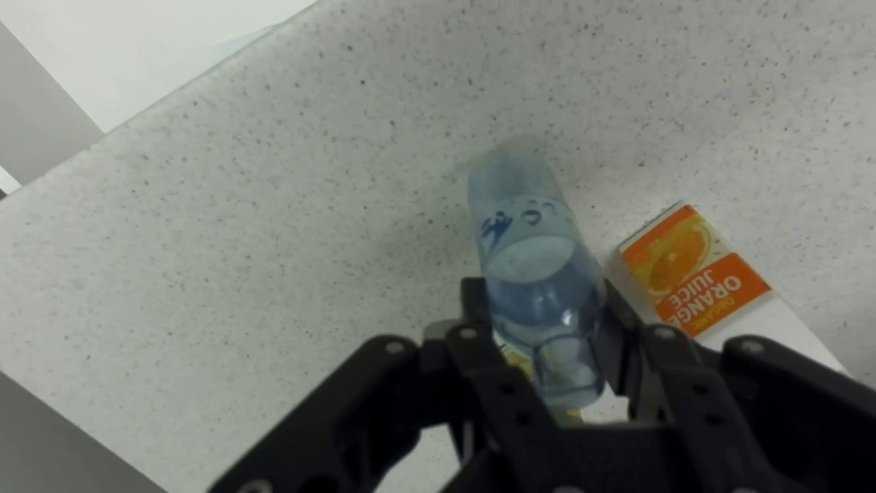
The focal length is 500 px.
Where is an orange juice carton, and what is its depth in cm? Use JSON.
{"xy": [710, 296], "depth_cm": 19.5}
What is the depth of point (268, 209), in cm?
24.3
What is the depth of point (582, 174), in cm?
23.6
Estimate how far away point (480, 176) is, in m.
0.21
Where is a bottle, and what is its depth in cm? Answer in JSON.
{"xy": [539, 268], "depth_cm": 14.8}
